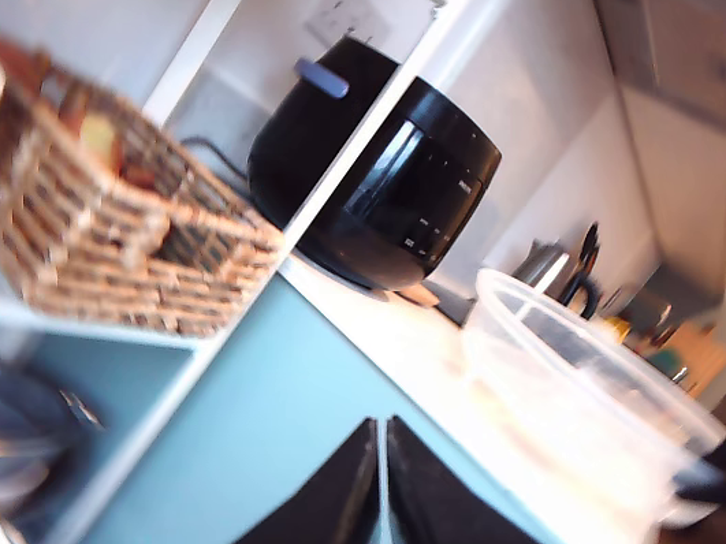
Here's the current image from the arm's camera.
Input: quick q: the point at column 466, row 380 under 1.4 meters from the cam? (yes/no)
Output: yes
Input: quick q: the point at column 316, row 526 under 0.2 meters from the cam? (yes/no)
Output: yes
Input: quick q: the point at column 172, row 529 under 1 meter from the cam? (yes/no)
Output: yes
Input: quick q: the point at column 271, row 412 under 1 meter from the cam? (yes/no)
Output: yes
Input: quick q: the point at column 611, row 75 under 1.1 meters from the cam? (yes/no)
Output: no
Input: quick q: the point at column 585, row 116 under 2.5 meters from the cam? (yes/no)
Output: yes
